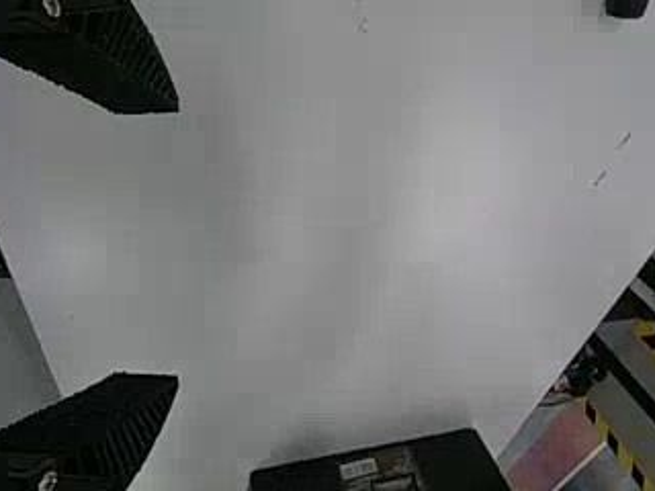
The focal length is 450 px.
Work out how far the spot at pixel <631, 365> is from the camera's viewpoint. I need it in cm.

The spot at pixel <631, 365> sits about 223.9 cm away.

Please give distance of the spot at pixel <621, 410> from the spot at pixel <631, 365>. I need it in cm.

My estimate is 27.5 cm.

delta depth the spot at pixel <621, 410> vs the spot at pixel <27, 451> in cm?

Looks like 220.3 cm.

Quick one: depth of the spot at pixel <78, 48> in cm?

The depth is 12.7 cm.

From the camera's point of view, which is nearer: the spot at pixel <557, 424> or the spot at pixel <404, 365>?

The spot at pixel <404, 365> is the nearer one.

